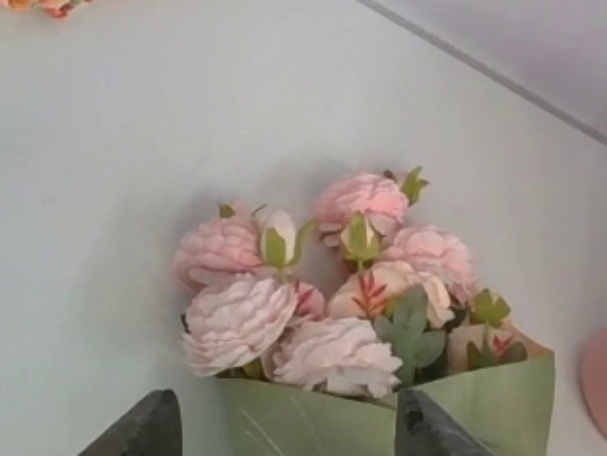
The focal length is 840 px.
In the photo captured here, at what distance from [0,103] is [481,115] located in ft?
1.392

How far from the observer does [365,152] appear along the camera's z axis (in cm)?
67.9

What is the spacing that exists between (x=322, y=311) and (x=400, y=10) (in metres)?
0.381

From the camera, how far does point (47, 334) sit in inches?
19.06

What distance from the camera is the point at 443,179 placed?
0.704 metres

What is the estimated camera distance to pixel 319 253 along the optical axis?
1.932 ft

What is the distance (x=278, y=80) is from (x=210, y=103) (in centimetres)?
7.2

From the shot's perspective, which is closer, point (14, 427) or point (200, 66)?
point (14, 427)

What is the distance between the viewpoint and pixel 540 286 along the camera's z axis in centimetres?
69.0

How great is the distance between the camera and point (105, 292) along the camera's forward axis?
20.25 inches

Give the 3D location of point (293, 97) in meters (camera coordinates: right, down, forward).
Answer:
(-0.008, -0.102, 0.676)

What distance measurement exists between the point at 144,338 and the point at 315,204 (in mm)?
180

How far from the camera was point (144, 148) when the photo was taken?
1.919 feet

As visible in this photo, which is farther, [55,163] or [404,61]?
[404,61]

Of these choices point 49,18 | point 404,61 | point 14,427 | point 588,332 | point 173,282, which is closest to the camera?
point 14,427

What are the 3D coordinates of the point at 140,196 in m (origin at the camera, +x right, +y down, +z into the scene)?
(-0.110, -0.020, 0.562)

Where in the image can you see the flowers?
[322,295]

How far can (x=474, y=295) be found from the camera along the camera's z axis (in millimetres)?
588
